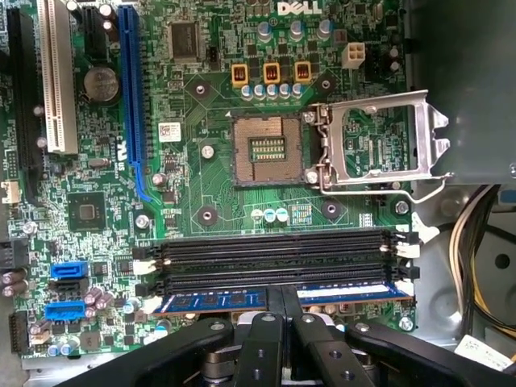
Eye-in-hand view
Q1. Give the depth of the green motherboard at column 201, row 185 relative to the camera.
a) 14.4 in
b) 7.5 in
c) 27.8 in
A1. b)

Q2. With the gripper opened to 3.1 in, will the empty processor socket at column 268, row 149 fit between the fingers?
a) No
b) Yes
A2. b)

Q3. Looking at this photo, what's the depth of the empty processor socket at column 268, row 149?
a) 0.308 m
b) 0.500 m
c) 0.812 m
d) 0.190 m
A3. d)

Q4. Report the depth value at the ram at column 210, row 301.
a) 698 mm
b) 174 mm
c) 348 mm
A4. b)

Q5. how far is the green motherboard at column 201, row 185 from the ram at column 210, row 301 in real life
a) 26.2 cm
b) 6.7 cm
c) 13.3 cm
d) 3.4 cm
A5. b)

